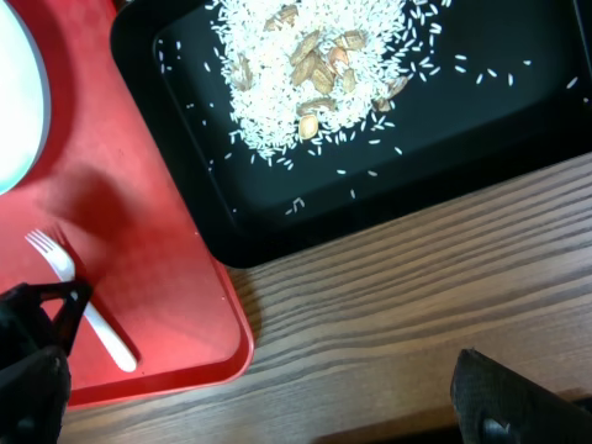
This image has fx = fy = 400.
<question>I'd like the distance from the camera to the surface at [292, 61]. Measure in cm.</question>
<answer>roughly 26.4 centimetres</answer>
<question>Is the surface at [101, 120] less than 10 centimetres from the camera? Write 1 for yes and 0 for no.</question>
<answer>0</answer>
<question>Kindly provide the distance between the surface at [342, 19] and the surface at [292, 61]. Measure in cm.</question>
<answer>roughly 3.9 centimetres</answer>
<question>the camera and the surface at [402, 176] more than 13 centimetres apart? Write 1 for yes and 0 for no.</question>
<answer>1</answer>
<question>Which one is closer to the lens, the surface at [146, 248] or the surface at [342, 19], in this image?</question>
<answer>the surface at [342, 19]</answer>
